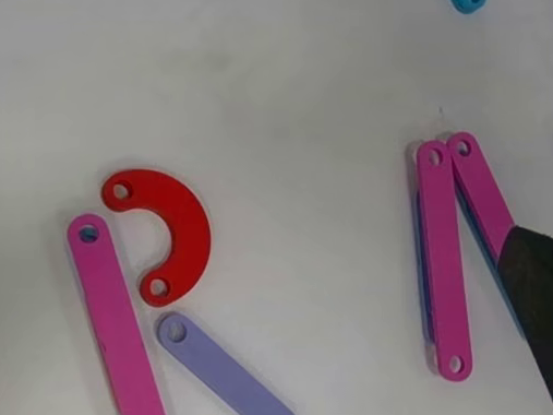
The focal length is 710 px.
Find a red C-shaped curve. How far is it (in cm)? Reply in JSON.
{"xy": [147, 190], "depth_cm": 34.9}
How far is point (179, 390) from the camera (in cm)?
34.6
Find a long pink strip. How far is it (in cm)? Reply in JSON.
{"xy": [443, 281], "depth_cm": 37.6}
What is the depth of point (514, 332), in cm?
39.6
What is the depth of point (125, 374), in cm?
33.2
